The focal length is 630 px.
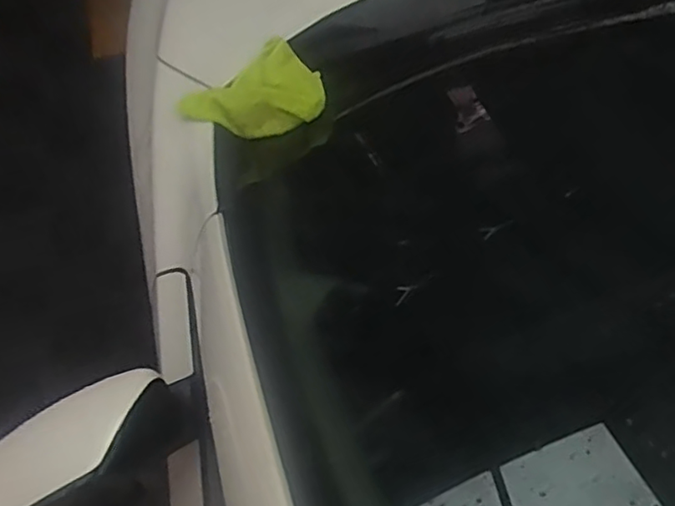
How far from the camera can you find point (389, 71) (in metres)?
0.971

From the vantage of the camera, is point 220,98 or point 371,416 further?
point 371,416

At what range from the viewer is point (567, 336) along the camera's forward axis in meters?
1.850

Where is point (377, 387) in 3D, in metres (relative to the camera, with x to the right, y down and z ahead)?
(0.142, 0.483, 2.241)

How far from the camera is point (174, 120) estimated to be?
91.0cm

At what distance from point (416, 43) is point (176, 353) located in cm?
58.0

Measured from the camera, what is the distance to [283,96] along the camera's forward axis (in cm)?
84.0

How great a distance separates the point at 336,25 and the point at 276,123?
0.882ft

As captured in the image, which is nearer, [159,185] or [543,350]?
[159,185]

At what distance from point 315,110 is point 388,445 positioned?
4.490 ft

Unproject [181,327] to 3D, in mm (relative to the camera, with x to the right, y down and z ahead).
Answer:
(-220, 106, 897)

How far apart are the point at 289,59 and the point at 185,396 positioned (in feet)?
1.610

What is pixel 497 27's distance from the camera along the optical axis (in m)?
0.951

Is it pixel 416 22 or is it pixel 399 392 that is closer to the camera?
pixel 416 22

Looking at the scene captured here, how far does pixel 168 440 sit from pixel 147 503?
0.073 m

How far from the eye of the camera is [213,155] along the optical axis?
91.9 cm

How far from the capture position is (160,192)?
0.921 m

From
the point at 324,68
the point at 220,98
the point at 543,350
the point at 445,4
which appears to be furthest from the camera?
the point at 543,350

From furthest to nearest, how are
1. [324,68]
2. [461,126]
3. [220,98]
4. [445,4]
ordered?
[461,126]
[445,4]
[324,68]
[220,98]

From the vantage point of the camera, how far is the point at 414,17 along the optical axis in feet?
3.532

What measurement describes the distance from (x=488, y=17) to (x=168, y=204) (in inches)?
21.73

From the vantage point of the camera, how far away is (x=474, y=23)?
939 millimetres

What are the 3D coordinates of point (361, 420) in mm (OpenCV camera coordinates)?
(78, 546, 2044)
